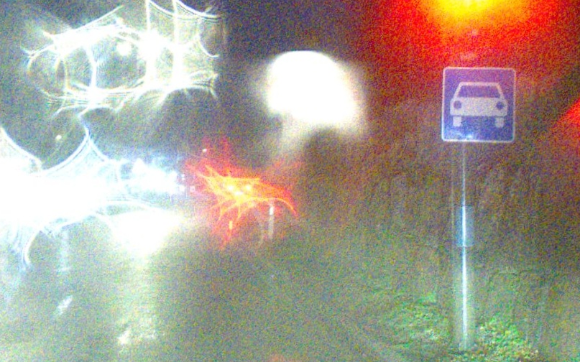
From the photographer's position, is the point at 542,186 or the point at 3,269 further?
the point at 3,269

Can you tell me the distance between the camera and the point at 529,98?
39.8 ft

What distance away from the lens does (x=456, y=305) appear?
12.0 meters

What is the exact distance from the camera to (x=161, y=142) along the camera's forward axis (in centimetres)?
7027

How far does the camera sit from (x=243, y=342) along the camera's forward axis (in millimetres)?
11513

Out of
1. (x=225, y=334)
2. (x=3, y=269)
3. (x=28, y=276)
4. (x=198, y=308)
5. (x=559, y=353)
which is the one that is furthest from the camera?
(x=3, y=269)

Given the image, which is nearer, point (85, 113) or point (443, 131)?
point (443, 131)

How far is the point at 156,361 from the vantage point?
1004 centimetres

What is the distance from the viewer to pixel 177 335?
38.1ft

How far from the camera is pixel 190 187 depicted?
7046 centimetres

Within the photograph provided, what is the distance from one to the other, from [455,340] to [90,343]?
3.44 meters

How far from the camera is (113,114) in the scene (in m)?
69.9

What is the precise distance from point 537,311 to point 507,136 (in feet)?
9.04

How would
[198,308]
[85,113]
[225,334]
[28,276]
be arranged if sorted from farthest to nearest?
[85,113] → [28,276] → [198,308] → [225,334]

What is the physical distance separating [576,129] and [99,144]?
202 feet

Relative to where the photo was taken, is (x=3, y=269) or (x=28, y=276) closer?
(x=28, y=276)

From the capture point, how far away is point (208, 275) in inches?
779

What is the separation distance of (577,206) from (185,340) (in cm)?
398

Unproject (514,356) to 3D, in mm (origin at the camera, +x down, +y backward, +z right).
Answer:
(1330, -9417, 1779)

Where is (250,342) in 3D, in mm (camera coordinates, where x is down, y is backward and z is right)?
(1535, -11591, -399)

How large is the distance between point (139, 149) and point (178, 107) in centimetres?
342

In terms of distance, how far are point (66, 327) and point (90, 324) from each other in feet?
0.84

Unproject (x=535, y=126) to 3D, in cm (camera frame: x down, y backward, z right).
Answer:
(-44, -992, 204)
